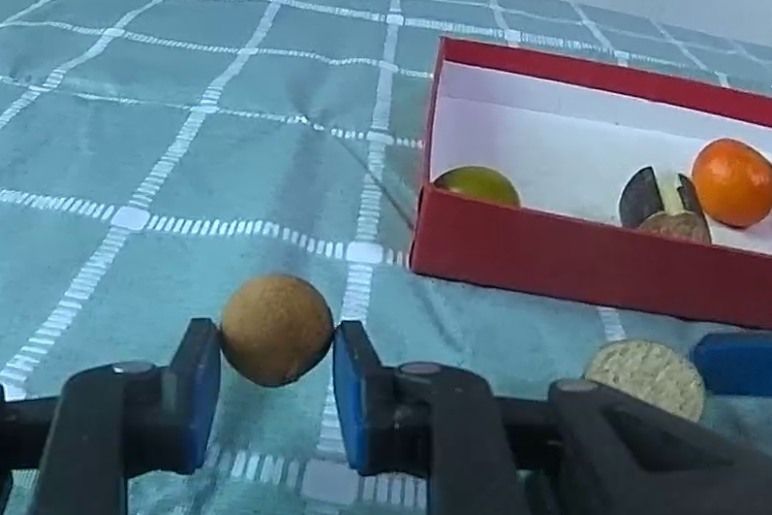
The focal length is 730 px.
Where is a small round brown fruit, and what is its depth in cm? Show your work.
Location: (275, 326)
Opposite edges: (235, 368), (315, 288)
Span in the image = sqrt((315 - 235)^2 + (368 - 288)^2) = 113 px
Actual span ≈ 2.4 cm
Distance = focal length * actual span / span in the image = 730 * 2.4 / 113 = 15.5 cm
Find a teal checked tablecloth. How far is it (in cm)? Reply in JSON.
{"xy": [69, 168], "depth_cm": 29.9}
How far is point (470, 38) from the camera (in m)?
0.52
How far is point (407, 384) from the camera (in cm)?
10.3
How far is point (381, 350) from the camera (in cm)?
21.3
